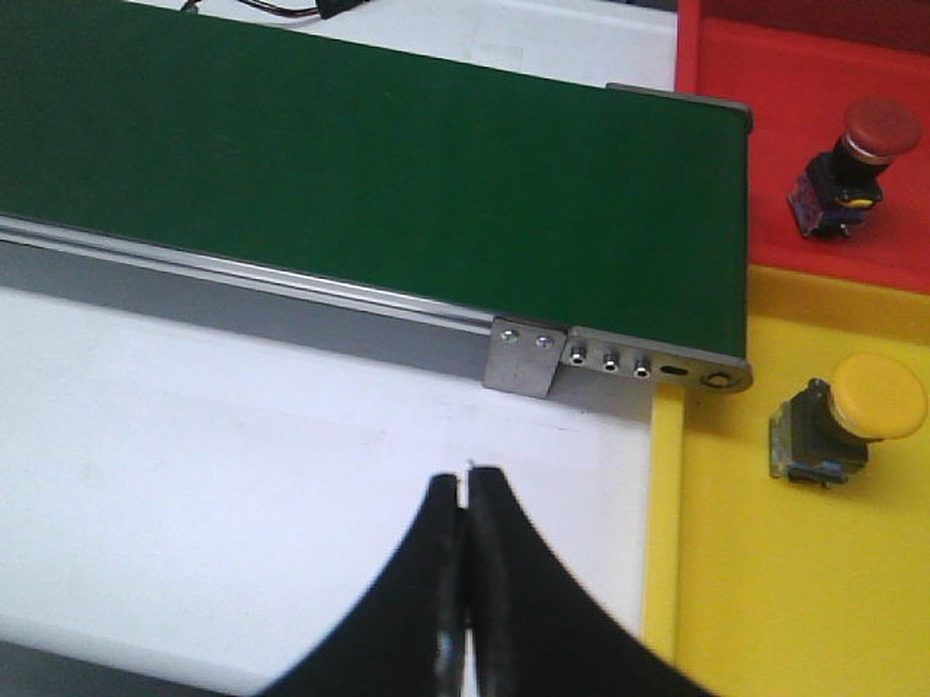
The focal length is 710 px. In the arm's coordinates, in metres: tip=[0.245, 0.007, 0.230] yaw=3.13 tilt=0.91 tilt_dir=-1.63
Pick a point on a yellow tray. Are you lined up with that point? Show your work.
Yellow tray: at (792, 591)
Spot straight below the gripper: (450, 680)
Error right in the image ≈ 0.155 m
Error up in the image ≈ 0.036 m
Image right, in the arm's axes = (cos(yaw), sin(yaw)) = (cos(3.13), sin(3.13)) = (-1.000, 0.012)
Image up, in the arm's axes = (-sin(yaw), cos(yaw)) = (-0.012, -1.000)
Move = error right × image right + error up × image up = 0.155 × (-1.000, 0.012) + 0.036 × (-0.012, -1.000) = (-0.155, -0.034) m
Target = tip + move = (0.245, 0.007) + (-0.155, -0.034) = (0.090, -0.027) m
Length of the move = √((-0.155)² + (-0.034)²) = 0.159 m
Lined up (within 0.02 m)? 0.159 ≥ 0.02, so no
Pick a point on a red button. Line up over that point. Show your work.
Red button: at (882, 127)
Spot straight below the gripper: (450, 680)
Error right in the image ≈ 0.219 m
Error up in the image ≈ 0.246 m
Image right, in the arm's axes = (cos(yaw), sin(yaw)) = (cos(3.13), sin(3.13)) = (-1.000, 0.012)
Image up, in the arm's axes = (-sin(yaw), cos(yaw)) = (-0.012, -1.000)
Move = error right × image right + error up × image up = 0.219 × (-1.000, 0.012) + 0.246 × (-0.012, -1.000) = (-0.222, -0.243) m
Target = tip + move = (0.245, 0.007) + (-0.222, -0.243) = (0.023, -0.236) m
Length of the move = √((-0.222)² + (-0.243)²) = 0.329 m
Lined up already (within 0.02 m)? 0.329 ≥ 0.02, so no
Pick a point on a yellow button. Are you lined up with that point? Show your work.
Yellow button: at (876, 395)
Spot straight below the gripper: (450, 680)
Error right in the image ≈ 0.172 m
Error up in the image ≈ 0.096 m
Image right, in the arm's axes = (cos(yaw), sin(yaw)) = (cos(3.13), sin(3.13)) = (-1.000, 0.012)
Image up, in the arm's axes = (-sin(yaw), cos(yaw)) = (-0.012, -1.000)
Move = error right × image right + error up × image up = 0.172 × (-1.000, 0.012) + 0.096 × (-0.012, -1.000) = (-0.173, -0.094) m
Target = tip + move = (0.245, 0.007) + (-0.173, -0.094) = (0.072, -0.087) m
Length of the move = √((-0.173)² + (-0.094)²) = 0.197 m
Lined up (within 0.02 m)? 0.197 ≥ 0.02, so no
